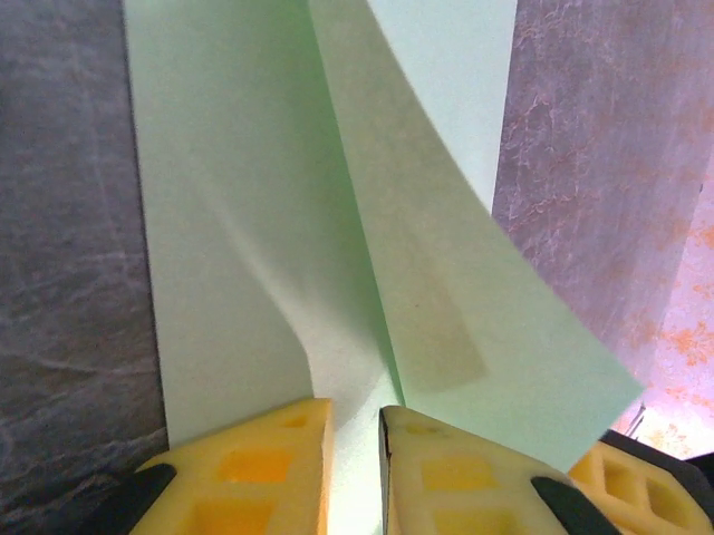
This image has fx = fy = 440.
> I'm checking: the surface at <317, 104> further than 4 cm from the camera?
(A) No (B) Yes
B
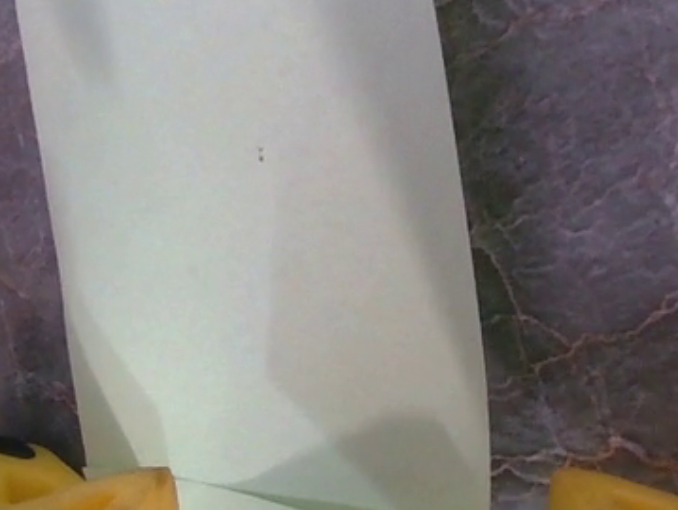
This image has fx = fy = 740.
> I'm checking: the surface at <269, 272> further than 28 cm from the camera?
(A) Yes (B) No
B
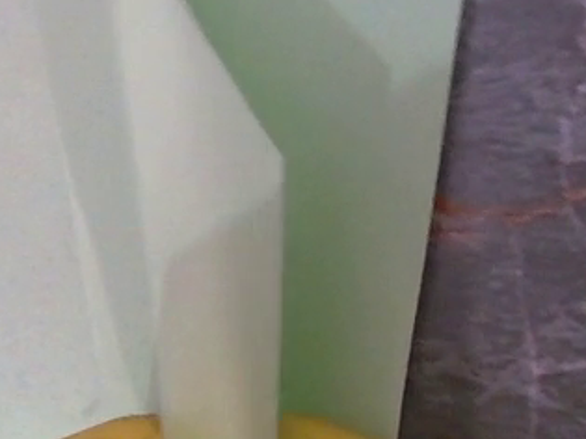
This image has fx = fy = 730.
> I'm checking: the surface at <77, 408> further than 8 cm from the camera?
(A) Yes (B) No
A
